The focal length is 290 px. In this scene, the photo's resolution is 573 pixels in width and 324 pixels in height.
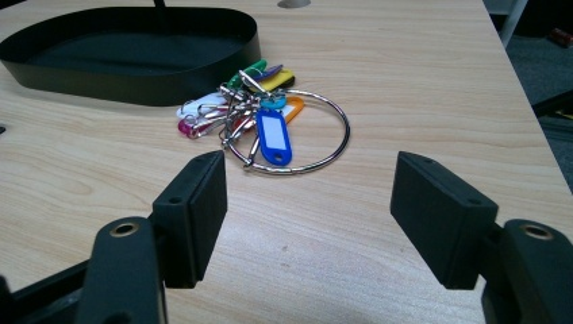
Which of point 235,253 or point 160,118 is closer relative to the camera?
point 235,253

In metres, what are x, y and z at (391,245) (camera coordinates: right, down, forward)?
(0.053, 0.042, 0.147)

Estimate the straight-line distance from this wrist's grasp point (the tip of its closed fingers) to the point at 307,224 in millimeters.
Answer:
54

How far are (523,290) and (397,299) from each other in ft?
0.276

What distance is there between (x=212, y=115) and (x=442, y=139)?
0.543ft

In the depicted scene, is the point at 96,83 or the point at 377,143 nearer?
the point at 377,143

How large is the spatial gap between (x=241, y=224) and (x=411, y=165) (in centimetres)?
10.3

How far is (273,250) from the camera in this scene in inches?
5.90

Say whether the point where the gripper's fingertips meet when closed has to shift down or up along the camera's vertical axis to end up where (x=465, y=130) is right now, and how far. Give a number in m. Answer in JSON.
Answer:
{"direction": "up", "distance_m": 0.028}

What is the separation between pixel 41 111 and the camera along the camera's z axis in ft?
0.873

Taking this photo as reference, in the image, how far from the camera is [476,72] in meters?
0.256

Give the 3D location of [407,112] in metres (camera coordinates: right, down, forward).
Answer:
(0.092, -0.037, 0.222)

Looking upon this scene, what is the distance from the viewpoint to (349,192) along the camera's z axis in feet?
0.567

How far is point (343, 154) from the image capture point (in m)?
0.195

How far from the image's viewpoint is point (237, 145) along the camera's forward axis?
0.211 metres

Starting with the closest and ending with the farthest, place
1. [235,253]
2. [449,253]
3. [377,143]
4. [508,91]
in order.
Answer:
1. [449,253]
2. [235,253]
3. [377,143]
4. [508,91]

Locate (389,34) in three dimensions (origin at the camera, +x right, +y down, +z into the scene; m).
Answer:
(0.116, -0.142, 0.326)

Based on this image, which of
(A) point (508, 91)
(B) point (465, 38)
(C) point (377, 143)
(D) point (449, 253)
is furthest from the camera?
(B) point (465, 38)

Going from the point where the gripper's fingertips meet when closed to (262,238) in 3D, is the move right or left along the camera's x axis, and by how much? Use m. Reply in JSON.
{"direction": "left", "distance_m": 0.021}

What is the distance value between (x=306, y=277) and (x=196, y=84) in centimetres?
18.0

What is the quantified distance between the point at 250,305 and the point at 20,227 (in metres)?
0.150

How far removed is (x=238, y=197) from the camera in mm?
176

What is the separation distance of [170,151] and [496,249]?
0.197 m

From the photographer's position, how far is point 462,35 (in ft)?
1.017

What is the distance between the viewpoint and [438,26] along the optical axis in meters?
0.332

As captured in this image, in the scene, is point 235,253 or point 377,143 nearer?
point 235,253

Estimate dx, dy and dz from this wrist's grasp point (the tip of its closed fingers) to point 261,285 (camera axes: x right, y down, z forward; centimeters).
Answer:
(-2.0, 5.2, 2.5)
